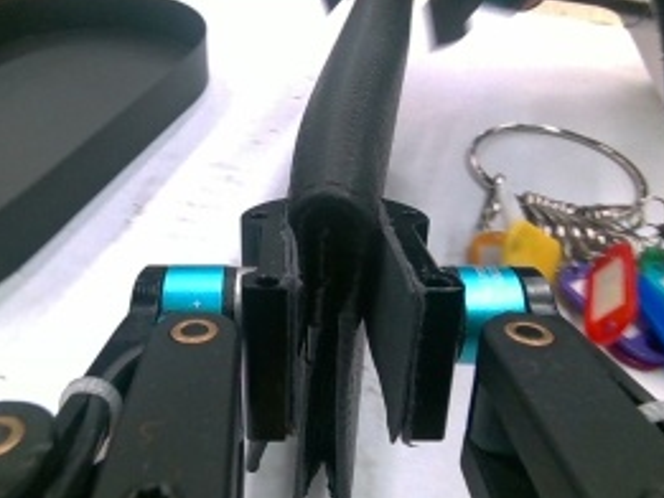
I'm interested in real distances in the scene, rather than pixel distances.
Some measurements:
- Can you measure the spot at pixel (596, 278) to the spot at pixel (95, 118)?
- approximately 257 mm
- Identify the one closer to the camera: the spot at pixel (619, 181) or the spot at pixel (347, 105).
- the spot at pixel (347, 105)
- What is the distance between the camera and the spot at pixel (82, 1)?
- approximately 360 mm
